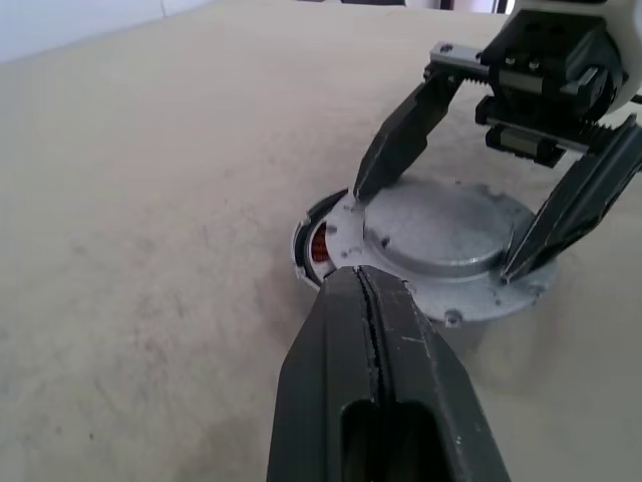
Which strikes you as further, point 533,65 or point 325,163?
point 325,163

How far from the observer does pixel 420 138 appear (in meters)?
0.191

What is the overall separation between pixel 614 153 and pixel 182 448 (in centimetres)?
18.1

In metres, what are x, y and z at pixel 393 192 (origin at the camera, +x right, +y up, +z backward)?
(0.034, 0.023, -0.182)

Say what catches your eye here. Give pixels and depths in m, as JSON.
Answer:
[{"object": "motor housing", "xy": [319, 248], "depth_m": 0.168}]

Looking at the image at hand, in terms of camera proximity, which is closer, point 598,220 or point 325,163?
point 598,220

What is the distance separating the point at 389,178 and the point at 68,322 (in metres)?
0.163

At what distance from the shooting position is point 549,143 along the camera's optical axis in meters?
0.167

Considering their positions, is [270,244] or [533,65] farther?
[270,244]

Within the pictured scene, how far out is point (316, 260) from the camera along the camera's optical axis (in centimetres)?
16.6

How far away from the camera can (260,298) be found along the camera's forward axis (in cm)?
19.0

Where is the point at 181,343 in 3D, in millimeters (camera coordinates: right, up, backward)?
(-60, -43, -171)

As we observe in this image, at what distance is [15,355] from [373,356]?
176 millimetres

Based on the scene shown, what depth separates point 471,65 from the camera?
0.566ft

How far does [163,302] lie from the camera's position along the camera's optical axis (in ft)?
0.622

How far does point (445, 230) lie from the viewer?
0.156 meters

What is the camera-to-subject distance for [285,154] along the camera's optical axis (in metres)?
0.289

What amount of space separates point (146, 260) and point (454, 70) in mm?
180
